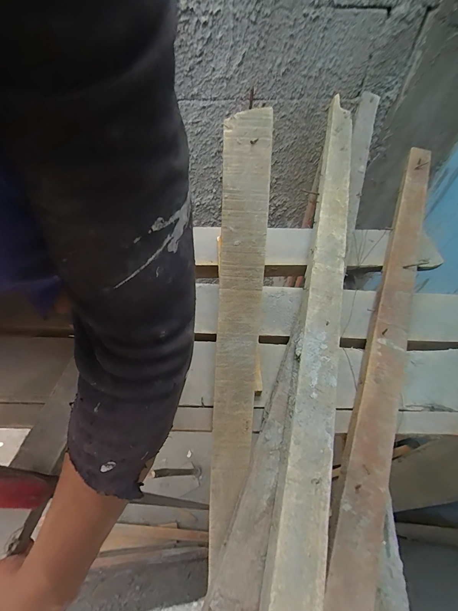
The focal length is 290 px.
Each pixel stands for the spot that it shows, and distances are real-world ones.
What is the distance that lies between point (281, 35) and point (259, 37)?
60 millimetres

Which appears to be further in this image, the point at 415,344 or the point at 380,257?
the point at 380,257

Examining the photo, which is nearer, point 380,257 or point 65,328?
point 65,328

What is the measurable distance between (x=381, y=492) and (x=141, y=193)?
43.2 cm

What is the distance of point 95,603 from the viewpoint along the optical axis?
3.784 ft

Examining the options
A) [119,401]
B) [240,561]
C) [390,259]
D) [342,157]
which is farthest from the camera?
[342,157]

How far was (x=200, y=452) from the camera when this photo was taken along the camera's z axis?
202.7 centimetres

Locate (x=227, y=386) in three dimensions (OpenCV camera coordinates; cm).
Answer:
(-0.2, 10.5, 37.2)

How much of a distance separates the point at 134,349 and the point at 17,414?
37.7 centimetres

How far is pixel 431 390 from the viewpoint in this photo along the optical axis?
1.508 feet

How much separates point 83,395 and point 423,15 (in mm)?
1125

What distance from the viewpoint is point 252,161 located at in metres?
0.32

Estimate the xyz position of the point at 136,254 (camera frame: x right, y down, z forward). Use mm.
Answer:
(-52, -29, 162)

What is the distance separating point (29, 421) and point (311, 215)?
3.666 ft

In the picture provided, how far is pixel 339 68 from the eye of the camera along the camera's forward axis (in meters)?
0.81

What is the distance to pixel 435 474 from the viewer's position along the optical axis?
113.3cm

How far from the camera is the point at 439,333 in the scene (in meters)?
0.53

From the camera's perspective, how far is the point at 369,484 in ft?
1.19

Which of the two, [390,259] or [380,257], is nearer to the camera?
[390,259]

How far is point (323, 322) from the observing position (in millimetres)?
427

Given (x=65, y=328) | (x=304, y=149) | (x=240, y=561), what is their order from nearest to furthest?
(x=240, y=561)
(x=65, y=328)
(x=304, y=149)

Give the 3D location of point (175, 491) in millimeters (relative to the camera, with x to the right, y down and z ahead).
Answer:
(-346, 1212, 1869)

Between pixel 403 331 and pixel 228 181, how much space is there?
374 millimetres
